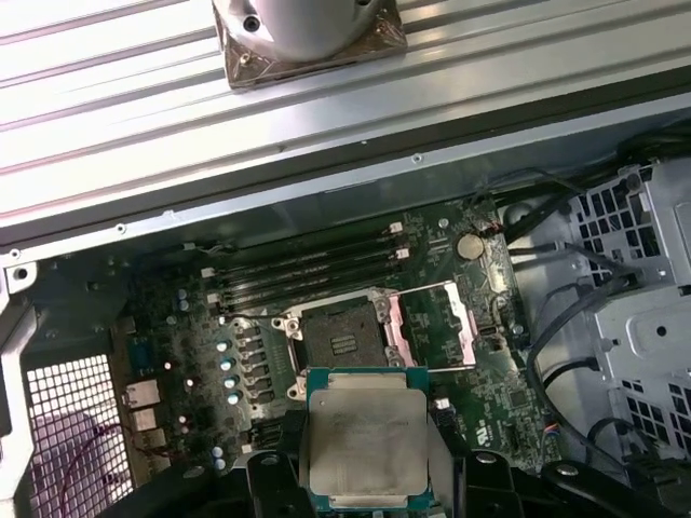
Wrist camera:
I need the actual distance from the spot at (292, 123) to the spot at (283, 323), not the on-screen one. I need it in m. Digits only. 0.174
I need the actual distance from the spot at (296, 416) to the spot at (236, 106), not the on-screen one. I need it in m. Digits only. 0.307
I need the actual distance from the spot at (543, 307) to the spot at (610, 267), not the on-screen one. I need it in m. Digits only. 0.060
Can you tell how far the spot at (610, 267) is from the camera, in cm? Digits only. 30.5
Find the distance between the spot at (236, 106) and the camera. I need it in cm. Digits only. 37.7
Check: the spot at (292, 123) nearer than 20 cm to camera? nope
